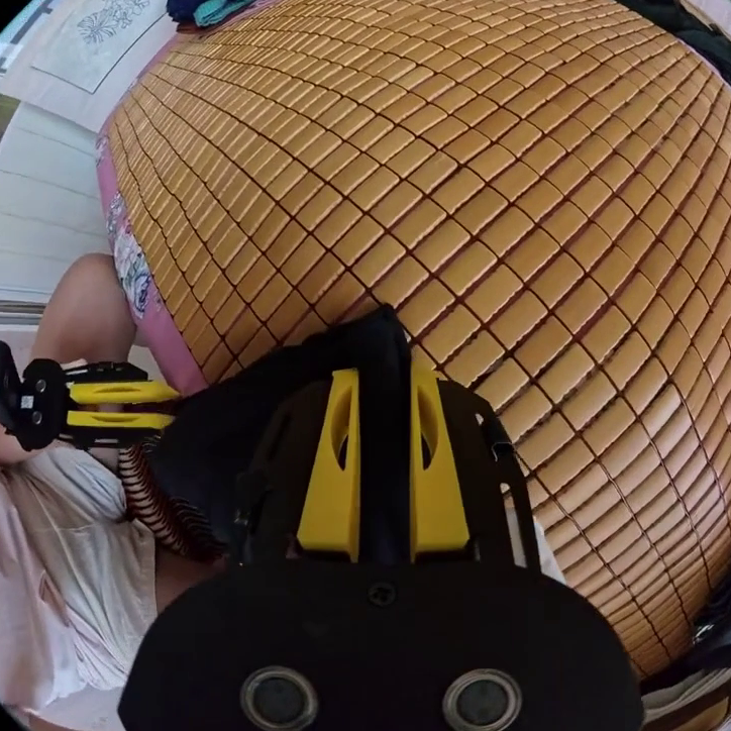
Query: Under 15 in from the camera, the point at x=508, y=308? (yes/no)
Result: Yes.
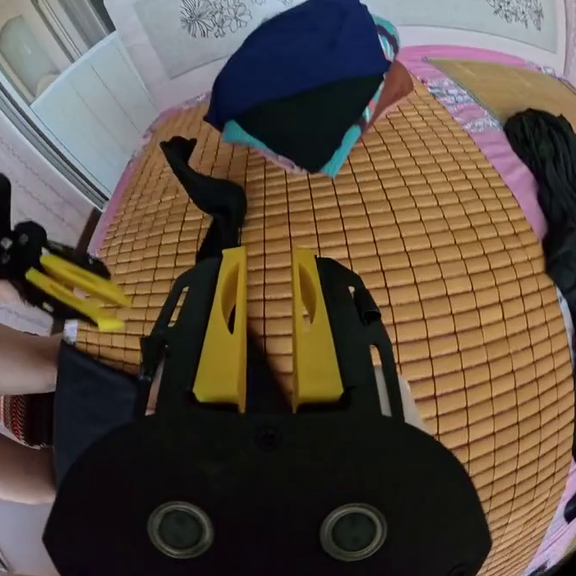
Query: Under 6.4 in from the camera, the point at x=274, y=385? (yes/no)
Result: No.
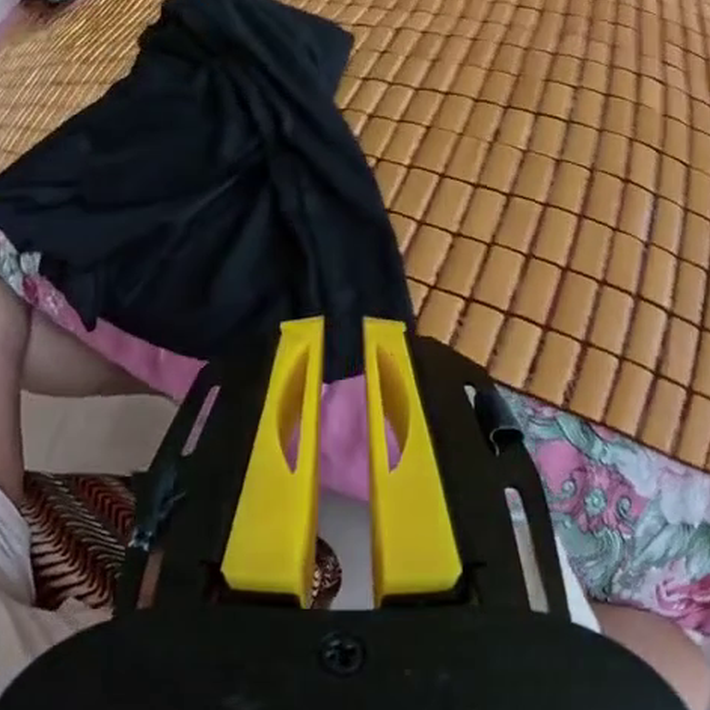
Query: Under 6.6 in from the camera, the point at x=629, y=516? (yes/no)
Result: No.
